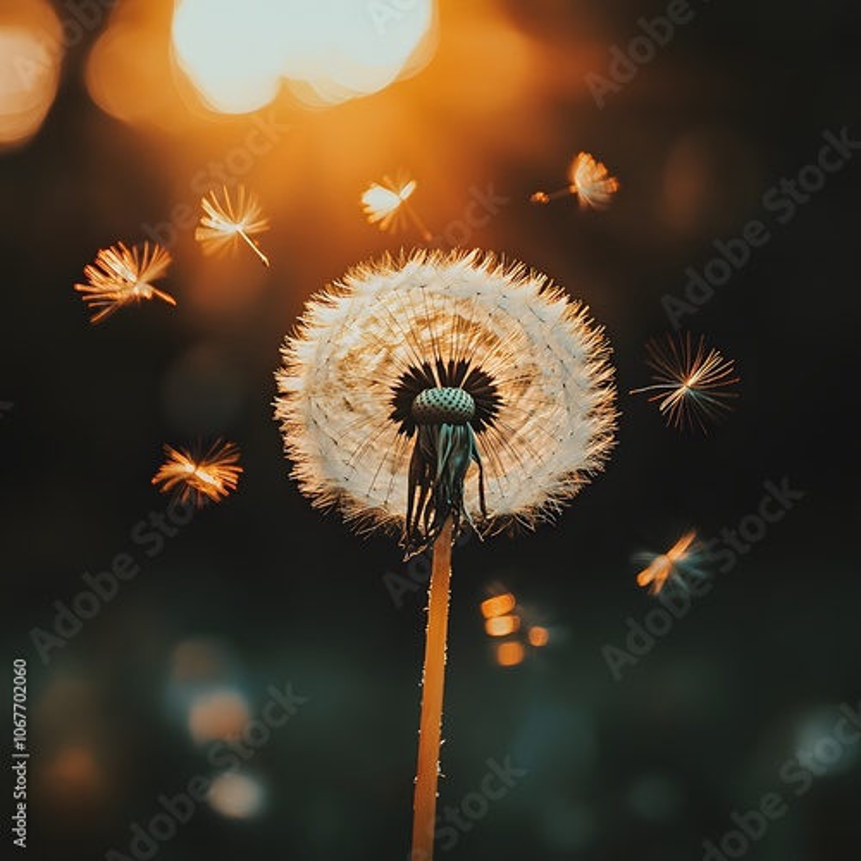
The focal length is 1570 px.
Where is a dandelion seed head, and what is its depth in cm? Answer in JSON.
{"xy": [465, 355], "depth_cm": 18.8}
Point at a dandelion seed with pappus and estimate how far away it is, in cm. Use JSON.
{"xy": [689, 381], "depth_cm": 19.7}
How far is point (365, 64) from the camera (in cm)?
19.9
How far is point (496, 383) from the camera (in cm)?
18.9
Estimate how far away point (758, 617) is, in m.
0.20
